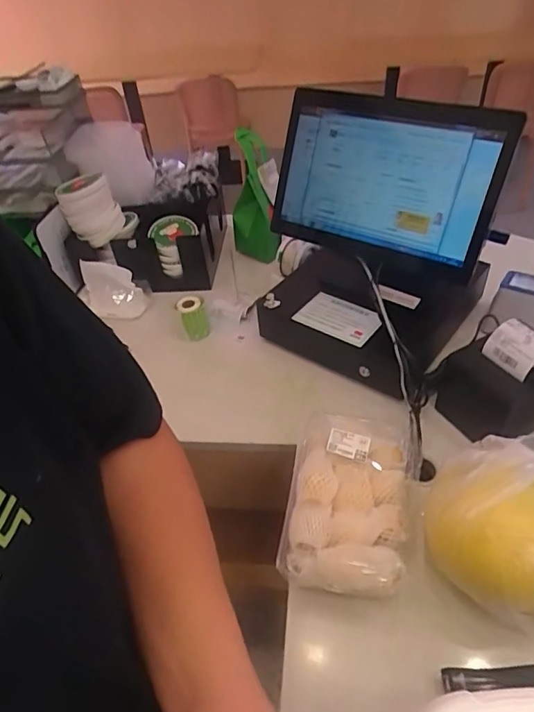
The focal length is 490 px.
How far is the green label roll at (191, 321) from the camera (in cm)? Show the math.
Opposite edges: (186, 295), (201, 339)
Real size: about 8.8 cm
Apparent size = sqrt((201 - 186)^2 + (339 - 295)^2) = 46 px
Distance = focal length * real size / apparent size = 490 * 8.8 / 46 = 93.7 cm
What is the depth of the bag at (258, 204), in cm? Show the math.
Opposite edges: (247, 128), (259, 261)
Real size: about 27.2 cm
Apparent size = sqrt((259 - 247)^2 + (261 - 128)^2) = 134 px
Distance = focal length * real size / apparent size = 490 * 27.2 / 134 = 99.5 cm
